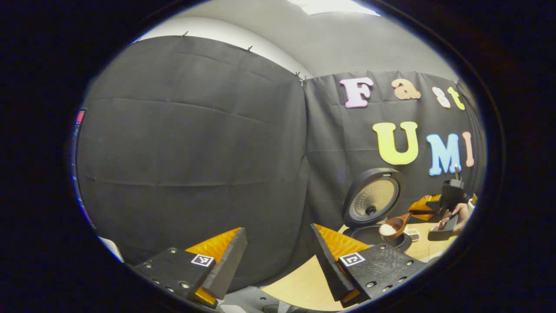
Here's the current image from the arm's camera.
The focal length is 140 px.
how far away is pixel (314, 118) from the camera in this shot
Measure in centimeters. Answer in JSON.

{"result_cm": 112}

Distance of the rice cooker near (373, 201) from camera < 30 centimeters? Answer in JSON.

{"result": false}

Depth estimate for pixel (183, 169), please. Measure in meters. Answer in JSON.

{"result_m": 0.51}

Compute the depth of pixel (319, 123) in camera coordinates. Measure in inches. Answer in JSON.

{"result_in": 43}

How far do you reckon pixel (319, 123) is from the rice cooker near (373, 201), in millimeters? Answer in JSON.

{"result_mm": 841}

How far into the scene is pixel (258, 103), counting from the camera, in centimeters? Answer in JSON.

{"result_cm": 85}

